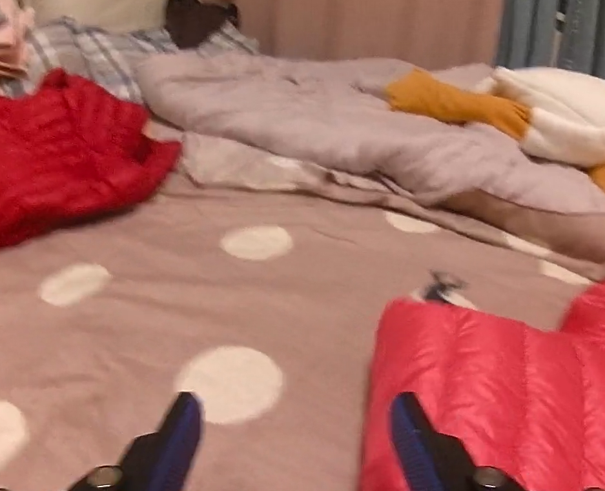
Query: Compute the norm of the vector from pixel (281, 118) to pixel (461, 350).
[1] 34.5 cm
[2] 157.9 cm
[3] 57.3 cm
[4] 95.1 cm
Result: [3]
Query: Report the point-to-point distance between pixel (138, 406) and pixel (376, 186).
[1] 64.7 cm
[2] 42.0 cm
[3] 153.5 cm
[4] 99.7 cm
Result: [2]
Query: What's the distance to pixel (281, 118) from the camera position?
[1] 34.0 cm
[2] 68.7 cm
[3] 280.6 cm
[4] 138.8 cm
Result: [2]
